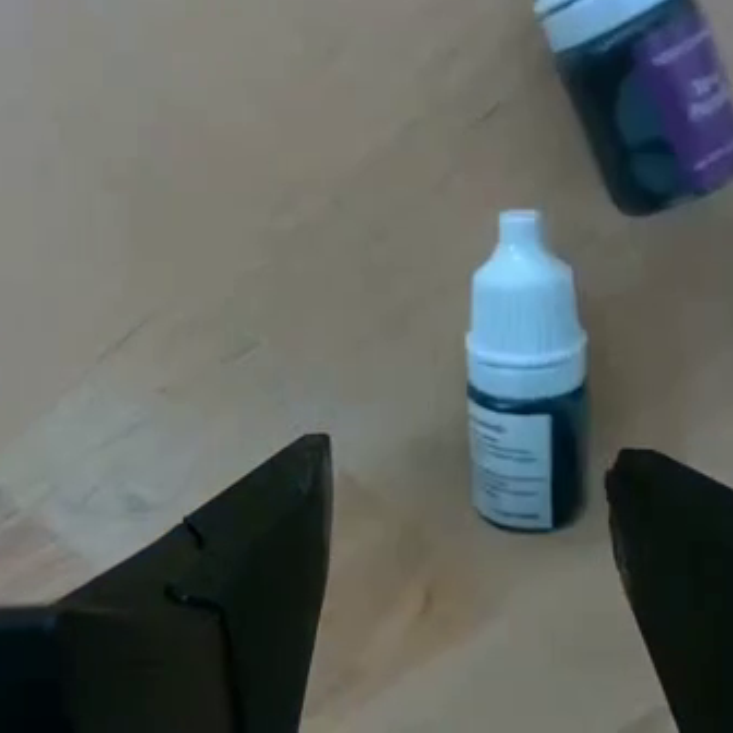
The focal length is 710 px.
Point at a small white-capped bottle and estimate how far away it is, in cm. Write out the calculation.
Pixel: (526, 341)
Edge pixels: (526, 210), (526, 531)
Span in the image = 531 - 210 = 321 px
Physical span ~ 4.8 cm
Distance from the camera = focal length * physical span / span in the image = 710 * 4.8 / 321 = 10.6 cm
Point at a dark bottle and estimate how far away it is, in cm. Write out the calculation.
Pixel: (622, 20)
Edge pixels: (568, 88), (711, 36)
Span in the image = sqrt((711 - 568)**2 + (88 - 36)**2) = 152 px
Physical span ~ 1.8 cm
Distance from the camera = focal length * physical span / span in the image = 710 * 1.8 / 152 = 8.4 cm
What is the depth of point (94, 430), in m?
0.120
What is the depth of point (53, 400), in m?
0.118
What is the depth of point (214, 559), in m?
0.066
